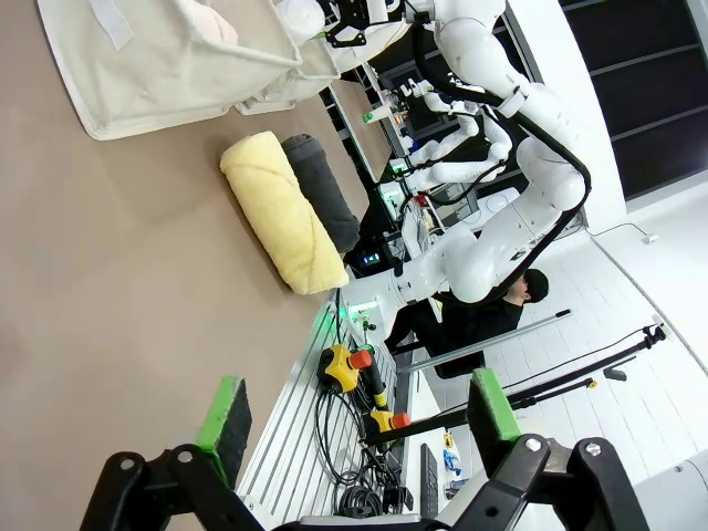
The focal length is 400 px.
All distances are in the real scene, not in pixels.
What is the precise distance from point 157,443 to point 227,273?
20.2 cm

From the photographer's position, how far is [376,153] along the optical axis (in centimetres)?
240.8

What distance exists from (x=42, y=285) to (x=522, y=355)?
338.3 cm

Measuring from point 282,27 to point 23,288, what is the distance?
17.72 inches

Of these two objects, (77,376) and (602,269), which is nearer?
(77,376)

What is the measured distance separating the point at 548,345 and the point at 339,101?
2.507 m

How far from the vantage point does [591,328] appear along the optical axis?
115.15 inches

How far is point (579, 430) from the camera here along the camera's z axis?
2.277 metres

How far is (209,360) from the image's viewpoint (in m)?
0.341

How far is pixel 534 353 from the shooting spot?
3051mm

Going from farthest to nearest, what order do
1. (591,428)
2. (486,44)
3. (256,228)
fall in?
1. (591,428)
2. (486,44)
3. (256,228)

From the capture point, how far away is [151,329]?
0.290 metres

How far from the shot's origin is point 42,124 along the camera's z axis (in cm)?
23.3

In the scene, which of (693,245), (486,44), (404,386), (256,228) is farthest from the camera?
(693,245)

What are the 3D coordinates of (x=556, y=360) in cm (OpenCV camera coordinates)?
(162.5, 70.6, 286.7)

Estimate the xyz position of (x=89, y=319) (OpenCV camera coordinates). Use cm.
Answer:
(-18.5, 3.3, 23.8)

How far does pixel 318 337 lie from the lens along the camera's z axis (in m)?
0.876

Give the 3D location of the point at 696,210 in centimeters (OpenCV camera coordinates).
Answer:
(374.3, -66.2, 318.2)

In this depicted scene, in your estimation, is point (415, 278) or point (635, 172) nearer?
point (415, 278)

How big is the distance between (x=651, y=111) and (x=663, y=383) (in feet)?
10.271

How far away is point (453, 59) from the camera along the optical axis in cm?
58.6

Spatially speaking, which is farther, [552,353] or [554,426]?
[552,353]

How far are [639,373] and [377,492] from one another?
254.2 cm
